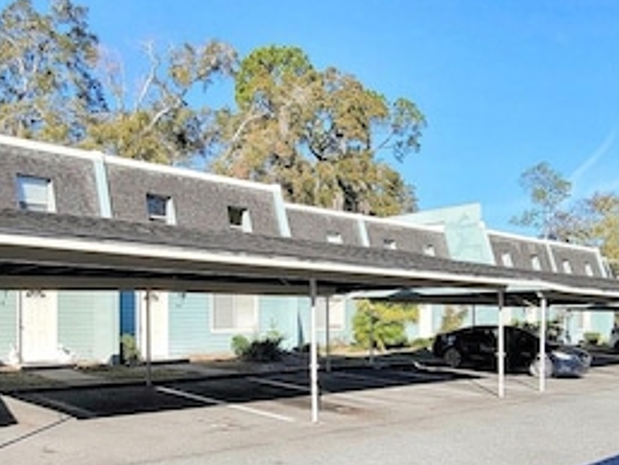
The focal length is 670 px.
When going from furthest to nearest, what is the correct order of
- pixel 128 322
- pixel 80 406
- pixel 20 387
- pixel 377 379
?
pixel 128 322 > pixel 377 379 > pixel 20 387 > pixel 80 406

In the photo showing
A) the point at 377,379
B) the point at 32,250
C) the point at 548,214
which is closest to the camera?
the point at 32,250

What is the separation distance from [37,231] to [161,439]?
3.27 m

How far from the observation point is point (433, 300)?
1860cm

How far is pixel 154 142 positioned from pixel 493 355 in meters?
16.1

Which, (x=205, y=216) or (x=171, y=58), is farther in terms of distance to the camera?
(x=171, y=58)

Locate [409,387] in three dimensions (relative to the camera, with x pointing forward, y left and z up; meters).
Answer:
(14.93, -2.25, -3.59)

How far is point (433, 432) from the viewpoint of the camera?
914cm

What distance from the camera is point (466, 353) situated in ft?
65.1

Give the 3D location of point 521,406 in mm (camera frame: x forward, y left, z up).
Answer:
(12056, -3884, -3245)

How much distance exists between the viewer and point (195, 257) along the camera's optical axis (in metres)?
7.94

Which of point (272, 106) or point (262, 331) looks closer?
point (262, 331)

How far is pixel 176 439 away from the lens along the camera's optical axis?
8.39m

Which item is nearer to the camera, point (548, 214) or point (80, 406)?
point (80, 406)

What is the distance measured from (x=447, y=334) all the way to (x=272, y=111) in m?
15.1

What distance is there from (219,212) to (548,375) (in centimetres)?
1010

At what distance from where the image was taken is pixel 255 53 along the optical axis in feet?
124

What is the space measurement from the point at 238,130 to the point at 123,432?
23434 mm

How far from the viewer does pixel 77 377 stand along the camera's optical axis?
50.5ft

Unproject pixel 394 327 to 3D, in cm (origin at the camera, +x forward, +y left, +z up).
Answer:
(2645, -336, -391)

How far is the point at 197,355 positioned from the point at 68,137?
11.6m

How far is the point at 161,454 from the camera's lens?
7.49m

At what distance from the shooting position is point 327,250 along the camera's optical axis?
1080cm
